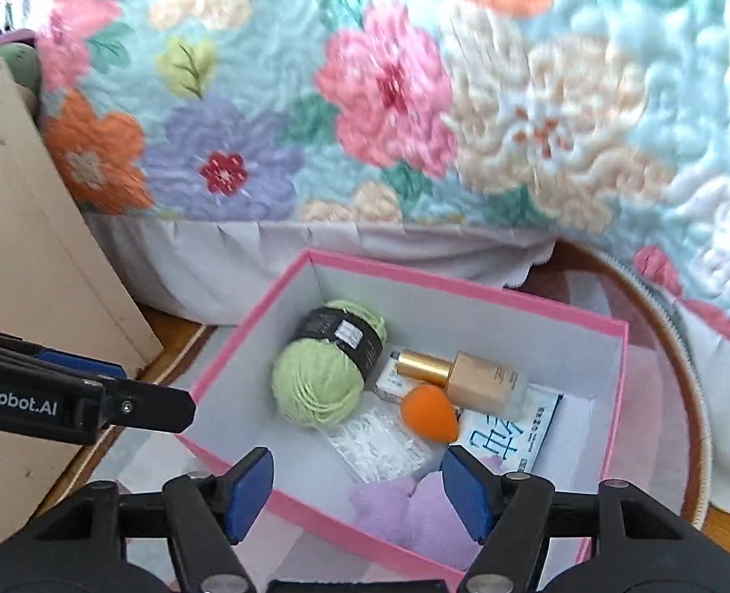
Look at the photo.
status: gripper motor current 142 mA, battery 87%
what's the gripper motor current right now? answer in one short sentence the gripper motor current is 142 mA.
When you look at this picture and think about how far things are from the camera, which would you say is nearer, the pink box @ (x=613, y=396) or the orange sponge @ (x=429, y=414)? the pink box
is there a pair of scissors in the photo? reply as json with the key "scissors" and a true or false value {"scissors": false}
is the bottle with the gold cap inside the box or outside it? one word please inside
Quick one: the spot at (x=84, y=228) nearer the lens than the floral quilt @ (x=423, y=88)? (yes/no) no
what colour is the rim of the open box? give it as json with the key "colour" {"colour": "pink"}
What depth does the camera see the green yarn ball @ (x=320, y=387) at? roughly 0.346 m
